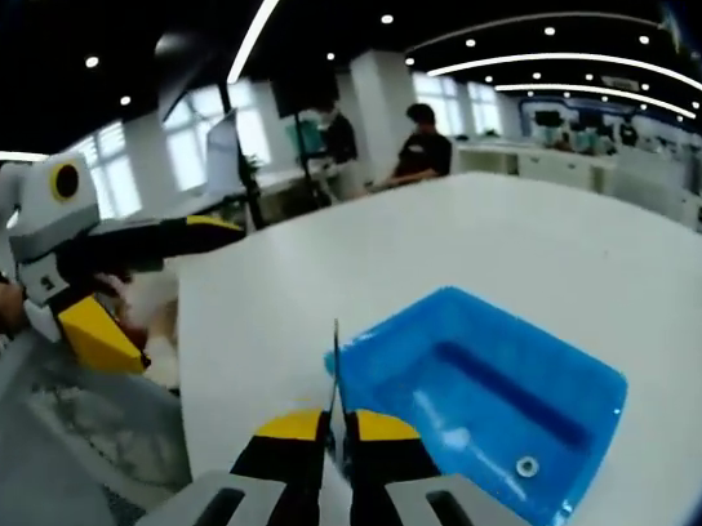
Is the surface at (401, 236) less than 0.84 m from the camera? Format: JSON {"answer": true}
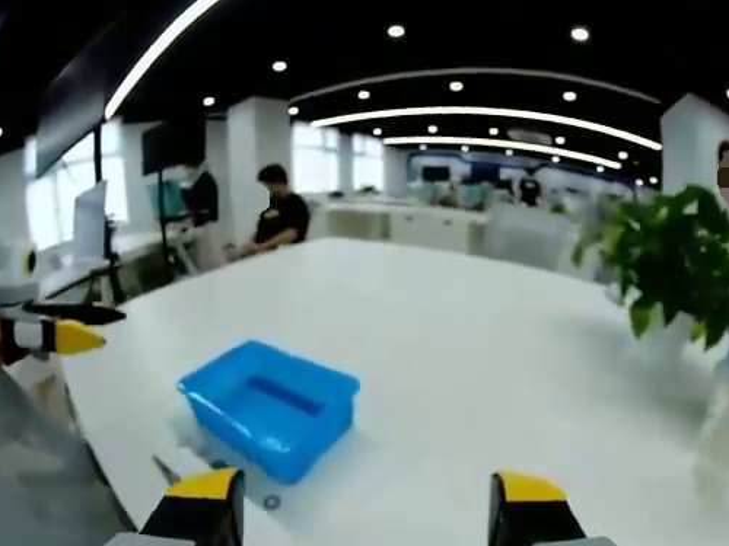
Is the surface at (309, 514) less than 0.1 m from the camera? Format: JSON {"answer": false}
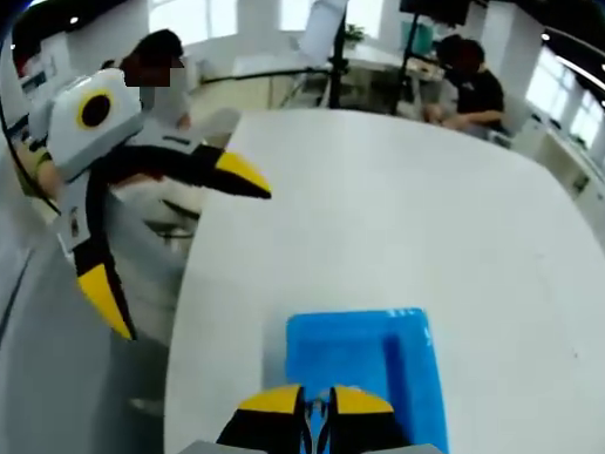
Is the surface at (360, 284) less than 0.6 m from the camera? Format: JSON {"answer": true}
